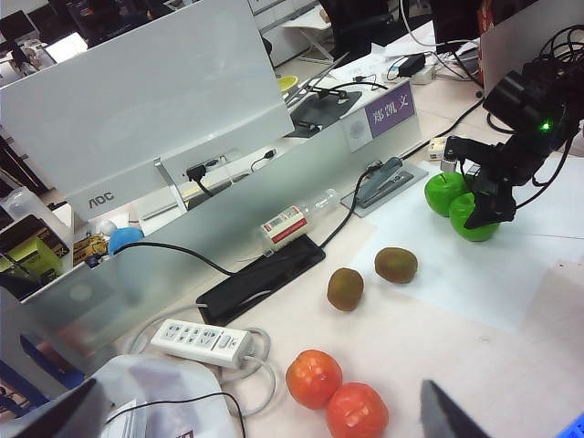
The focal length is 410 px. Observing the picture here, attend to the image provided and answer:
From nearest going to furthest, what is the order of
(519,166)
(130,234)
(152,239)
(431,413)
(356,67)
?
(431,413), (519,166), (152,239), (130,234), (356,67)

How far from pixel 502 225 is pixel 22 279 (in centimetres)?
92.6

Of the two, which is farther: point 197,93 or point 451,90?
point 451,90

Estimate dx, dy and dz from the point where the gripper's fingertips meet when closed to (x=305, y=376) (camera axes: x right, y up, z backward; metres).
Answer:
(0.016, -0.171, -0.460)

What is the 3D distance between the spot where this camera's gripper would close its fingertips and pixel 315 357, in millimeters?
501

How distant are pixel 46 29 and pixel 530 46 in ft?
13.86

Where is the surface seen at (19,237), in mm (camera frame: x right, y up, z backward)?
(-618, -39, -918)

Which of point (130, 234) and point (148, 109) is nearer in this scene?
point (148, 109)

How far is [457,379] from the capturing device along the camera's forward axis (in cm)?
55.5

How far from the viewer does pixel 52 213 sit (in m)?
1.06

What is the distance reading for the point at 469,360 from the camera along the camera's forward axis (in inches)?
22.33

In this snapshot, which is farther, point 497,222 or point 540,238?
point 540,238

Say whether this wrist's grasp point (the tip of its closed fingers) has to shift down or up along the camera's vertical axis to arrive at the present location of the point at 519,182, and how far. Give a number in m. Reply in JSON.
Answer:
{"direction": "up", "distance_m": 0.093}

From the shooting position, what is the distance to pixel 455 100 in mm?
1092

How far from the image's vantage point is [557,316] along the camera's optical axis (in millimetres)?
572

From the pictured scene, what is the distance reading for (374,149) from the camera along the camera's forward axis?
3.075 feet

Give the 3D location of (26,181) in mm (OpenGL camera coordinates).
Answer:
(-2274, 325, -3470)

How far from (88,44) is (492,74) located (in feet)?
10.89

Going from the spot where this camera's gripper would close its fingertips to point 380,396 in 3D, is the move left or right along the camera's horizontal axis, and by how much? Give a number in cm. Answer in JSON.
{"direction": "right", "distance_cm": 12.1}

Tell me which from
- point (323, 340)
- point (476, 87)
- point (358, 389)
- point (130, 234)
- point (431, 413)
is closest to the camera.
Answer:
point (431, 413)

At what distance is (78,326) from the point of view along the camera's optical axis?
0.80 m

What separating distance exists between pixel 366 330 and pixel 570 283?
0.30 metres

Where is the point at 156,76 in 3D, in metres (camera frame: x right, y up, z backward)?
(-0.284, 0.285, -0.824)

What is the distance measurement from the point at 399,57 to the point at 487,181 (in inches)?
34.43

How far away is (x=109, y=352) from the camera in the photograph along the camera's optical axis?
2.689 ft

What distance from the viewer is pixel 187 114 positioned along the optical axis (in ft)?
2.89

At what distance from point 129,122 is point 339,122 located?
1.428 feet
